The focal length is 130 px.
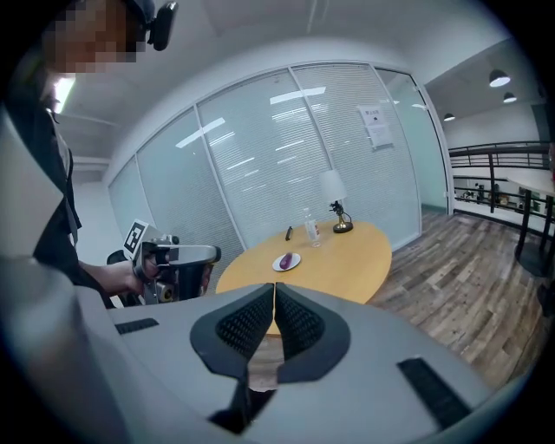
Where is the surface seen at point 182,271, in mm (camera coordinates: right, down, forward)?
(-143, 77, 167)

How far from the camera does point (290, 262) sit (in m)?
0.63

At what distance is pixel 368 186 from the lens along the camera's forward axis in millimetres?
1145

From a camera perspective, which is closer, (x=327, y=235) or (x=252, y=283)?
(x=252, y=283)

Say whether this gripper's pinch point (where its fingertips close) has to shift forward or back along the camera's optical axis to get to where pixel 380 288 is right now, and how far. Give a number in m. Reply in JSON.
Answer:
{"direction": "forward", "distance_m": 0.213}

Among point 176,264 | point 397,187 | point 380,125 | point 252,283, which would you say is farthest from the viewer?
point 397,187

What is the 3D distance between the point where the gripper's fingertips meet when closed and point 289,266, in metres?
0.54

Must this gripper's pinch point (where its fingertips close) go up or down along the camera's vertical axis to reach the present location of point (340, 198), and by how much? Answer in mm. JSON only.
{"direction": "up", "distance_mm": 184}

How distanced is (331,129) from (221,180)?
118.5 cm

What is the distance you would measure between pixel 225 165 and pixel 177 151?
64.6cm

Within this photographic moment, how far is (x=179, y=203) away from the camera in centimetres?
128.0

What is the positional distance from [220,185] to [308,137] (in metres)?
0.96

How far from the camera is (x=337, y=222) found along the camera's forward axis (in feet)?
3.14

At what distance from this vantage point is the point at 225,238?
1348 millimetres

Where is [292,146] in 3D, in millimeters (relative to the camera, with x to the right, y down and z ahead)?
(146, -698, 1117)

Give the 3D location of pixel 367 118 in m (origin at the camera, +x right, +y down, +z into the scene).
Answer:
(0.928, -1.057, 0.979)

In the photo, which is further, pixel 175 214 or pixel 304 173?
pixel 175 214

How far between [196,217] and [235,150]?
818mm

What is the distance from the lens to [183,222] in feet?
4.36

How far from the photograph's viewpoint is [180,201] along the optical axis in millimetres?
1276

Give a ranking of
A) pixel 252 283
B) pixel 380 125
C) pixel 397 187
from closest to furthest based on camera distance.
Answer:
pixel 252 283 < pixel 380 125 < pixel 397 187

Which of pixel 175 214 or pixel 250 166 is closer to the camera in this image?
pixel 250 166

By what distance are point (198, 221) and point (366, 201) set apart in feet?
5.88

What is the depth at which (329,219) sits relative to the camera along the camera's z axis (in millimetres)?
1247

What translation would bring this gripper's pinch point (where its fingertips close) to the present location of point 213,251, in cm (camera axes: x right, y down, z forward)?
(-8.6, -0.8, 7.3)

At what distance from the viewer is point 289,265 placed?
61.3 centimetres
